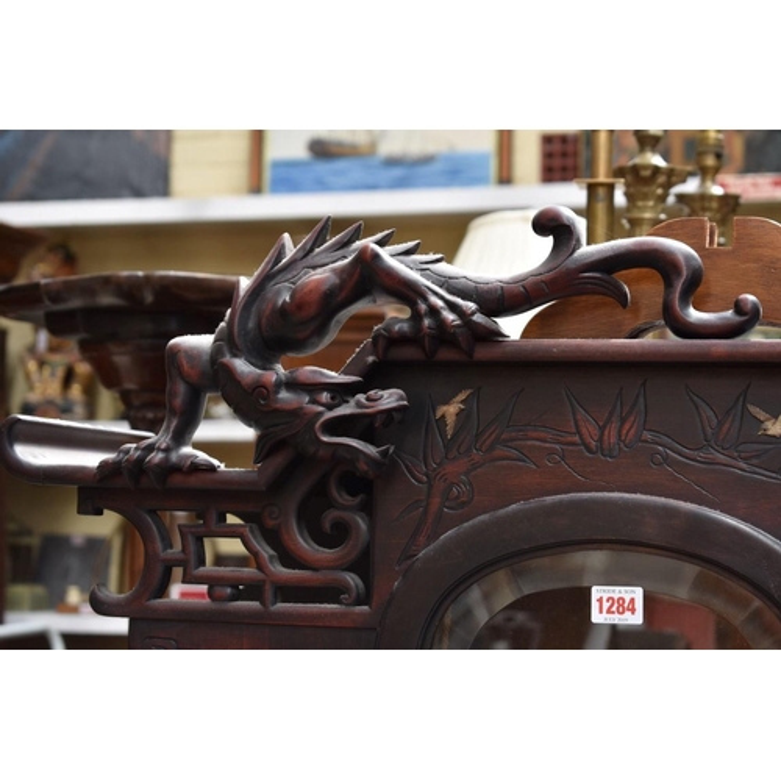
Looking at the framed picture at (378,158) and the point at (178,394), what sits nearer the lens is the point at (178,394).
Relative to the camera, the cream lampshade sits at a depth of 2.14 metres.
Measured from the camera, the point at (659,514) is 1.33 metres away.
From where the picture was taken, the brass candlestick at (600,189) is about 1.98 metres away.
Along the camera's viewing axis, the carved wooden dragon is 1.34 metres out.
